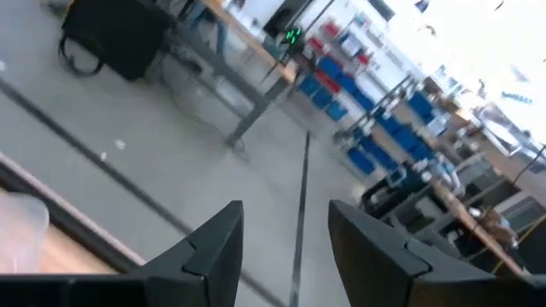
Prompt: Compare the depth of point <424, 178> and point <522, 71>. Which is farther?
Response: Point <522, 71>, by depth.

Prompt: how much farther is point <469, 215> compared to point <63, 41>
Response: Depth difference is 1.30 meters.

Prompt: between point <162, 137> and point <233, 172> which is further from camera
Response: Farther: point <233, 172>

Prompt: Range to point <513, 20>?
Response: Point <513, 20> sits about 3.96 meters away.

